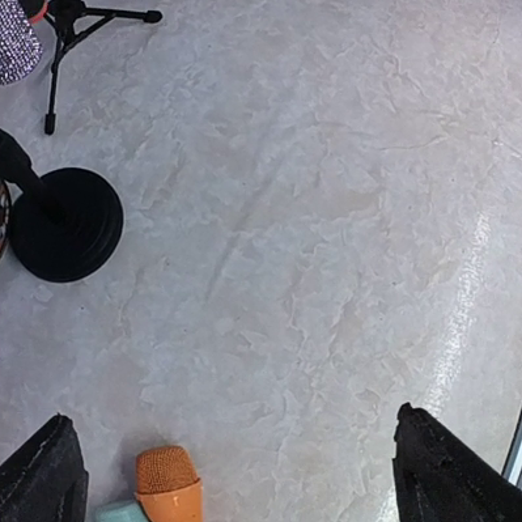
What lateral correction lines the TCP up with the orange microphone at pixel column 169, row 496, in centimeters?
Roughly 4.4 cm to the left.

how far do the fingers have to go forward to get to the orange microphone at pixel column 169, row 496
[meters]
Looks like 0.099 m.

